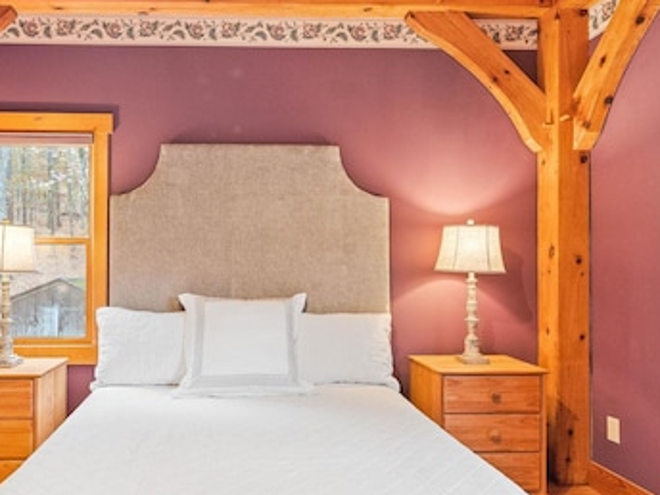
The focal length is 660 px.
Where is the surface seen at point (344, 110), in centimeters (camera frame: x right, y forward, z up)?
(6, 355, 72)

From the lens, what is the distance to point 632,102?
3238mm

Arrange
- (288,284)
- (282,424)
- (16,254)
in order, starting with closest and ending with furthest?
(282,424), (16,254), (288,284)

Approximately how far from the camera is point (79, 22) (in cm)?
333

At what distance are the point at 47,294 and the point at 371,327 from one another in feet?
5.62

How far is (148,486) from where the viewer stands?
168 cm

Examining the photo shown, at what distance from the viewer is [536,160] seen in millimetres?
3735

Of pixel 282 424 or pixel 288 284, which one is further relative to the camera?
pixel 288 284

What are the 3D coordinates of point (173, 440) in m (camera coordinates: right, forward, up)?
(-0.52, 2.11, -0.64)

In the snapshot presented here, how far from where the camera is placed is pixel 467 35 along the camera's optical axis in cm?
343

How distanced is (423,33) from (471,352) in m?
1.59

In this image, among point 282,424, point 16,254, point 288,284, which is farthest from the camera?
point 288,284

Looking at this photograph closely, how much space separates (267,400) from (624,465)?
67.4 inches

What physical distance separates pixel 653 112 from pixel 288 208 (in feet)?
5.51

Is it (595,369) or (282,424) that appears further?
(595,369)

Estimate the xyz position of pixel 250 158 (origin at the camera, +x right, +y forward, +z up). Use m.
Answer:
(-0.42, 3.39, 0.46)

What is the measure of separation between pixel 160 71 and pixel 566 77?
6.81 feet

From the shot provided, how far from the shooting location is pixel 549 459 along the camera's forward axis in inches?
137

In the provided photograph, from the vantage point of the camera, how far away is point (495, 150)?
3691 mm

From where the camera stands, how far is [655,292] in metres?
3.05

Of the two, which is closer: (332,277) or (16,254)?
(16,254)

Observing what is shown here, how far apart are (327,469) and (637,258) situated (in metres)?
1.98

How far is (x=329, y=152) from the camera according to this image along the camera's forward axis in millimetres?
3459
